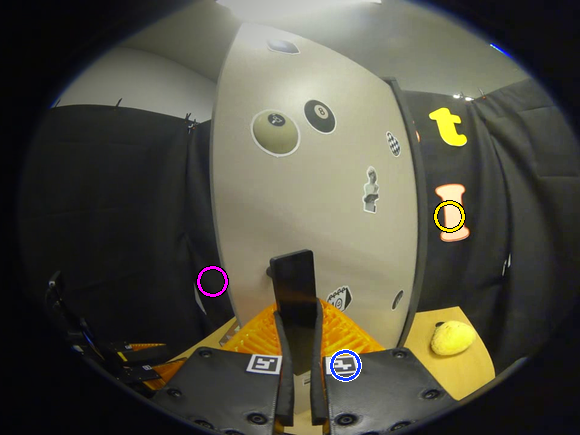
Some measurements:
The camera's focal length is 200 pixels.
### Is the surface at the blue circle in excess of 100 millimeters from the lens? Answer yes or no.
no

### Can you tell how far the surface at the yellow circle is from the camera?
567 millimeters from the camera.

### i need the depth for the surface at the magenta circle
Somewhere near 667 millimeters.

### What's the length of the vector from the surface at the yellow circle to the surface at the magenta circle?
About 967 millimeters apart.

